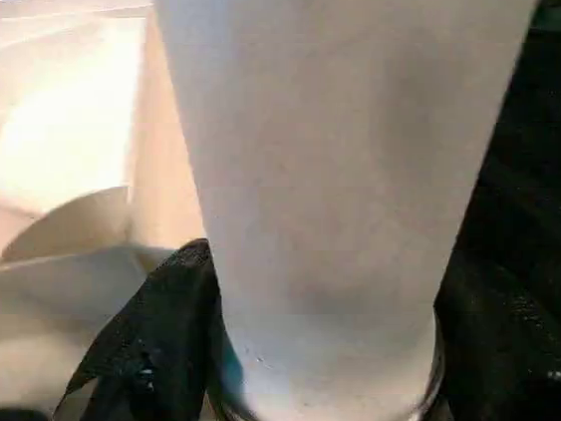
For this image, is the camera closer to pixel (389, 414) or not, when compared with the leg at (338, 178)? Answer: no
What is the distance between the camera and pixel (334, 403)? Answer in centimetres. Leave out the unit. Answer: 7.4
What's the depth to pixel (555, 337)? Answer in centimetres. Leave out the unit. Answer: 6.0
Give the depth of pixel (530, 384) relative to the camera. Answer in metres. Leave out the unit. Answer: 0.059
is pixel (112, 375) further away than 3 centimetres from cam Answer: yes
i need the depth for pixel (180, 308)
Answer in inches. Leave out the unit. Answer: 2.9
